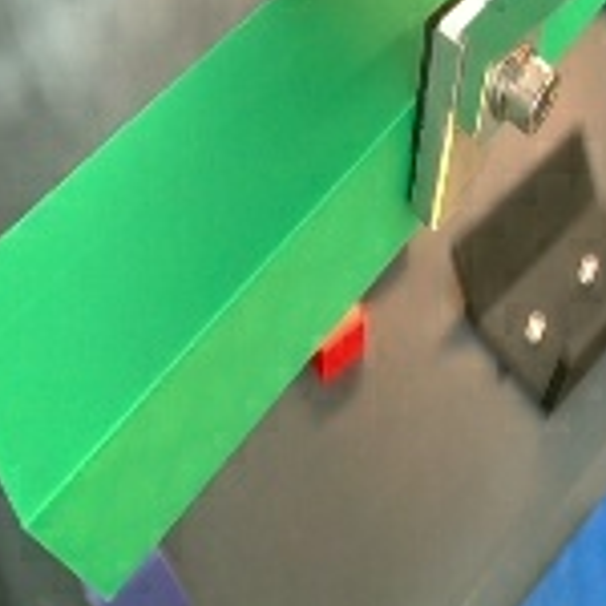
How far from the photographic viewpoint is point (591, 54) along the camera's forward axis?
1.592 ft

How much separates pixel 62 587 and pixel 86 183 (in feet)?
0.853

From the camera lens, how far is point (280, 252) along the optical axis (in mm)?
117

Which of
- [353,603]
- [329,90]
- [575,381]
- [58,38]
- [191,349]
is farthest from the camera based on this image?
[58,38]

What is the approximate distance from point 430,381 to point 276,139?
268 mm

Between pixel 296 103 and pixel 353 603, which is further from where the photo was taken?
pixel 353 603

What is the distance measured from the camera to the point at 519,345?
0.374 metres

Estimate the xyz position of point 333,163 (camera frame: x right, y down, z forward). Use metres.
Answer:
(0.006, -0.021, 0.123)

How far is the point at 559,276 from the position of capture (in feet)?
1.287

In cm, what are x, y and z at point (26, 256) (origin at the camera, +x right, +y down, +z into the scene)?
(-5.1, -0.7, 11.8)

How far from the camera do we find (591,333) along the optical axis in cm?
32.6

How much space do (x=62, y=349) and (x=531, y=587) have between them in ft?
0.926

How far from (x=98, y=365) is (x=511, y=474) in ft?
0.944

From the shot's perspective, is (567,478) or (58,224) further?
(567,478)

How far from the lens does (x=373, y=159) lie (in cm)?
12.7

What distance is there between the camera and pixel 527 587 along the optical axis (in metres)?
0.322

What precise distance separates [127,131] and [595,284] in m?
0.340

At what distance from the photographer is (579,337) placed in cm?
32.4

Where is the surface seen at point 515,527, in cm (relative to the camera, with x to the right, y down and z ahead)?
(11.2, 8.8, 33.5)

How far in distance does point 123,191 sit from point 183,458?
41mm

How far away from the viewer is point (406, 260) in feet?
1.352

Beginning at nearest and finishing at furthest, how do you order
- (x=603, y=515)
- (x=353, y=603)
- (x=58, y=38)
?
(x=603, y=515), (x=353, y=603), (x=58, y=38)
